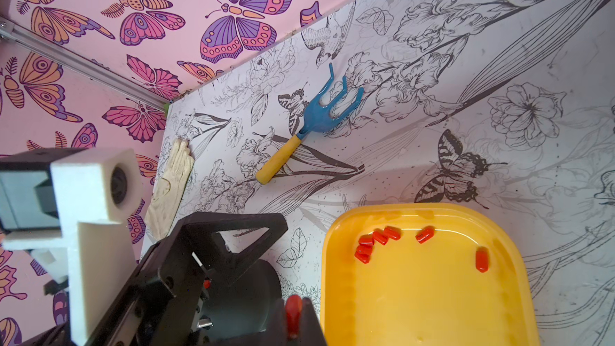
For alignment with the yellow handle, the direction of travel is left.
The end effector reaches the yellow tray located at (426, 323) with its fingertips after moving five inches right, six inches down and four inches forward.
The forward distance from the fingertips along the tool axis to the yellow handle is twelve inches.
